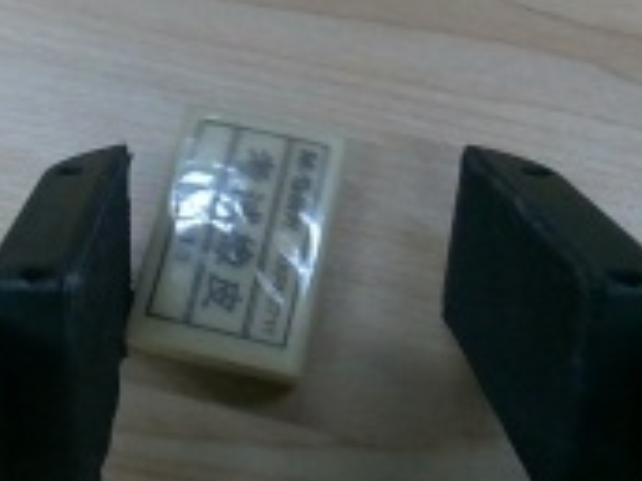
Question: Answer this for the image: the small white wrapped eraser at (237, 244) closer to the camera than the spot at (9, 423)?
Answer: no

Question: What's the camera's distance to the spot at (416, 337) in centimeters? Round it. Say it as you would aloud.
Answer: eleven centimetres

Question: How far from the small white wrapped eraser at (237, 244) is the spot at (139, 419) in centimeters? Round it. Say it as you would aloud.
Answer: three centimetres

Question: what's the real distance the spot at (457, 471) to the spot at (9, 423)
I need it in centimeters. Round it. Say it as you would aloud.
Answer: six centimetres

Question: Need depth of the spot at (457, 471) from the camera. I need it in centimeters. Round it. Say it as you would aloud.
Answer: eleven centimetres

